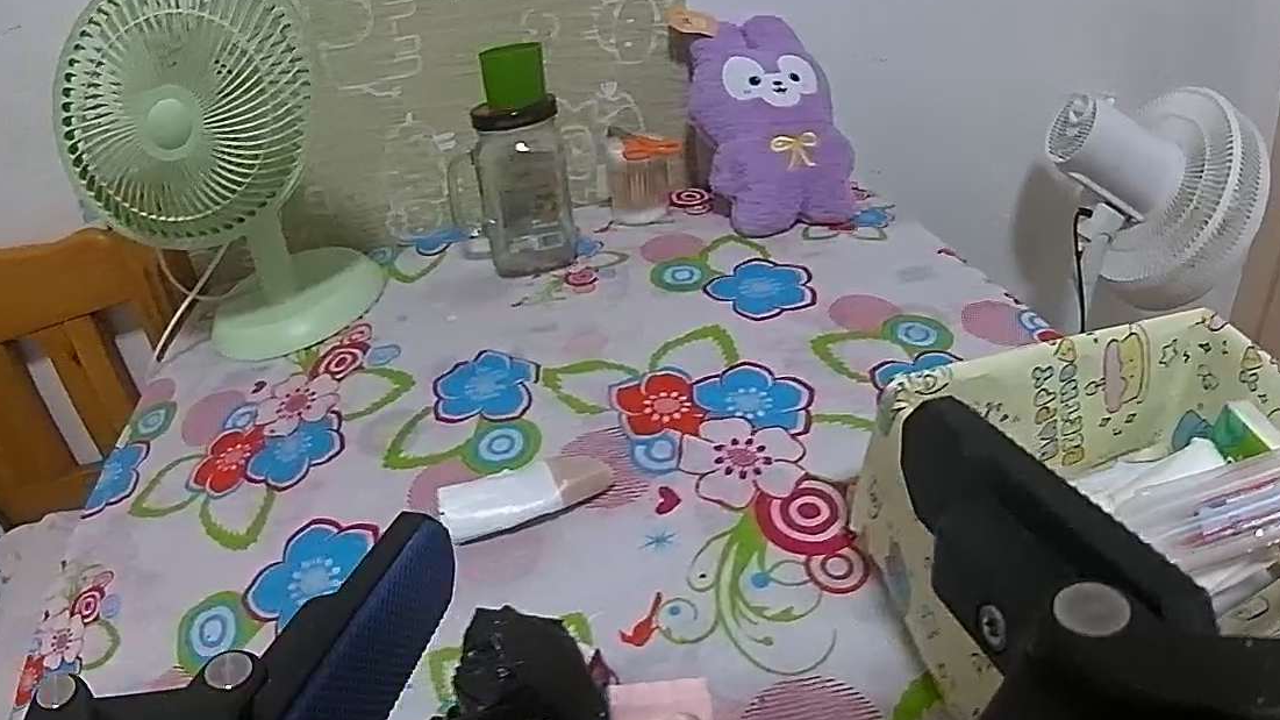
Relative position in the image: is the purple plush toy right or left of the green desk fan?
right
From this view, does the purple plush toy appear narrower than 6 centimetres? Return a boolean.
False
which direction does the yellow cartoon-print box located at (1096, 397) need to be dragged to reach the green desk fan, right or left?
left
